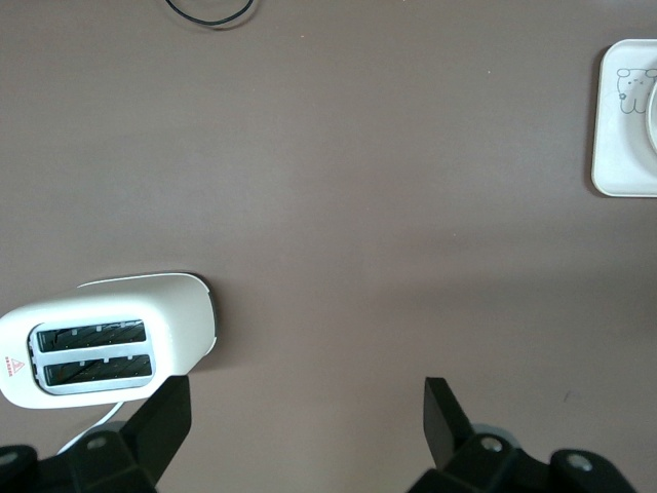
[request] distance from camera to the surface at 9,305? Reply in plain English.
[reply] From the viewpoint of this photo, the surface at 9,305 is 61.3 cm away.
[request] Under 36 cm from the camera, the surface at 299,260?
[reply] no
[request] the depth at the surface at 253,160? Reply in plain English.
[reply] From the viewpoint of this photo, the surface at 253,160 is 59.2 cm away.
